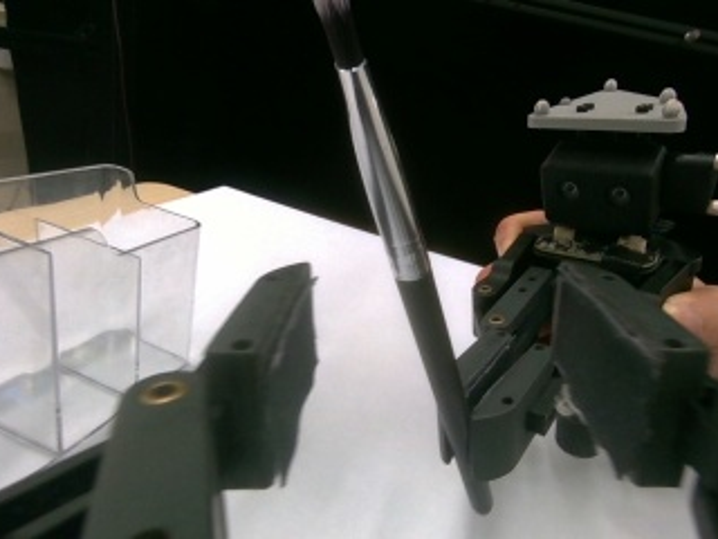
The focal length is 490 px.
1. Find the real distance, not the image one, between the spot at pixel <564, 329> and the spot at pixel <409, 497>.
16.6 centimetres
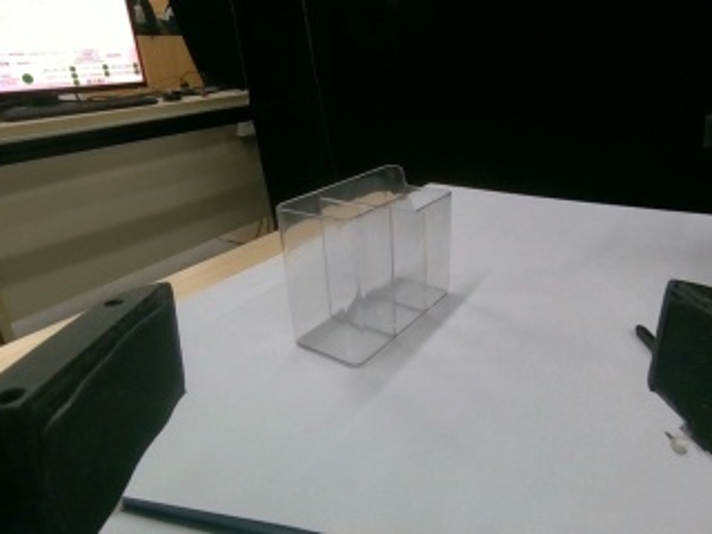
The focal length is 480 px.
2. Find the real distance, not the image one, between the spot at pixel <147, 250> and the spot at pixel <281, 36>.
82.0 centimetres
